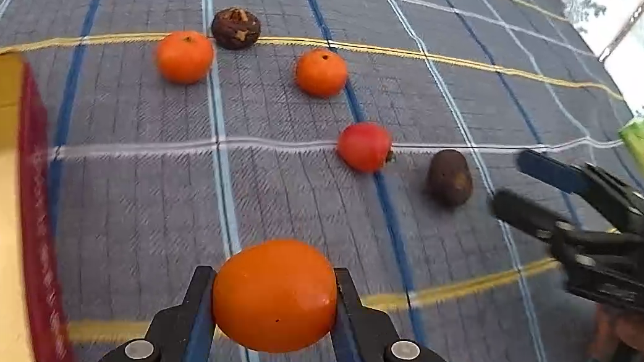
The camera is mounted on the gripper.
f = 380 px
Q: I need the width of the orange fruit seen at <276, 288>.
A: Around 1.4 in, I'd say.
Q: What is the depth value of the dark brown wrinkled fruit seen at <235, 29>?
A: 10.7 in from the camera.
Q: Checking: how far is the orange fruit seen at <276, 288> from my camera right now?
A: That's 3.8 in.
